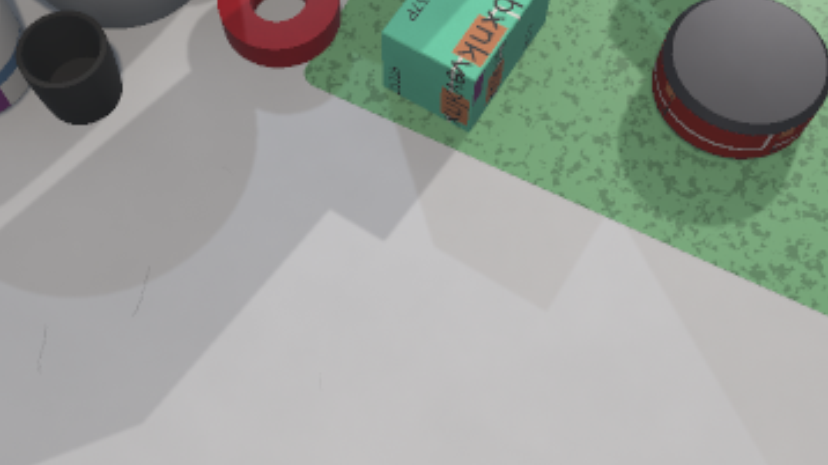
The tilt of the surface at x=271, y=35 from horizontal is 1 deg.
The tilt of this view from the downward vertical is 23 deg.
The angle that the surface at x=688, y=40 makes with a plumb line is 89 deg.
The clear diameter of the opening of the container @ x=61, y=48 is 4 centimeters.
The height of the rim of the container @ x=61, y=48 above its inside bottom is 4 centimeters.
